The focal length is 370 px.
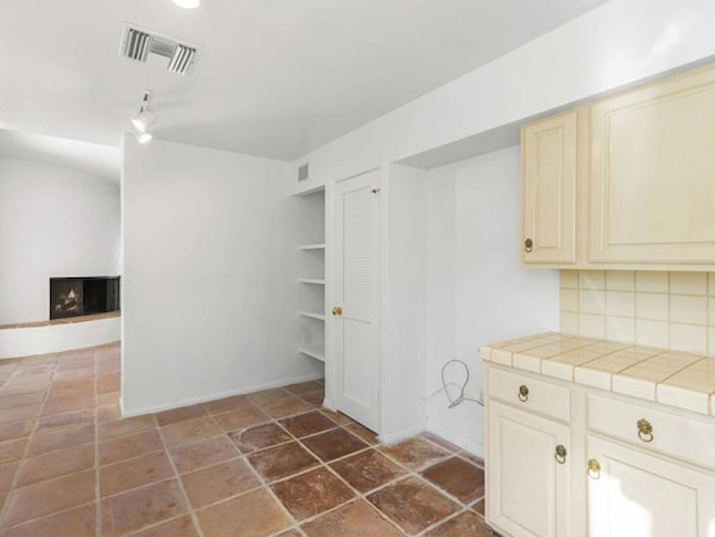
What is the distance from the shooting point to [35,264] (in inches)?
214

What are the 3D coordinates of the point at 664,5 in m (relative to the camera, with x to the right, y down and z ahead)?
(1.16, -1.00, 1.46)

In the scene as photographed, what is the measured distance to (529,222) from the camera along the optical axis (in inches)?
75.0

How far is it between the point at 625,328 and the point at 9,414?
466 centimetres

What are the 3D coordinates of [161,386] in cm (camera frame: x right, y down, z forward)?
(-179, 107, 332)

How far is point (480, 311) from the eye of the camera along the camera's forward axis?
8.34 feet

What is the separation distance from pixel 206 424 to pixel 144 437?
45 cm

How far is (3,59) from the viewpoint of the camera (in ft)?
6.35

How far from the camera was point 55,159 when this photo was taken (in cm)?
528

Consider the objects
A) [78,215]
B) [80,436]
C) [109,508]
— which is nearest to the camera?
[109,508]

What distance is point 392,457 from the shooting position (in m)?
2.52

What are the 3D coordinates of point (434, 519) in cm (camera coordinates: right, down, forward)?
(39, 128, 191)

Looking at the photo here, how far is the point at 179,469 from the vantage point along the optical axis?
93.0 inches

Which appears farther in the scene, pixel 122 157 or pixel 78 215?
pixel 78 215

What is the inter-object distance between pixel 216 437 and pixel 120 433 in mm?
776

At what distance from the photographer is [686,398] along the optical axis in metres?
1.20

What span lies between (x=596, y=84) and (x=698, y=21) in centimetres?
34

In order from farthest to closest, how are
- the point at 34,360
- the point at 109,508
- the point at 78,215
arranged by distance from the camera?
the point at 78,215 > the point at 34,360 > the point at 109,508

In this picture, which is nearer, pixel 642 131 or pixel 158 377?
pixel 642 131

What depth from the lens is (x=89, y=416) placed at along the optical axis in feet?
10.3

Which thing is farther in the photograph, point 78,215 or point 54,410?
point 78,215

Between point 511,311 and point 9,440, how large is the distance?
12.2ft

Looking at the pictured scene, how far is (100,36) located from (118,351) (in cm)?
503
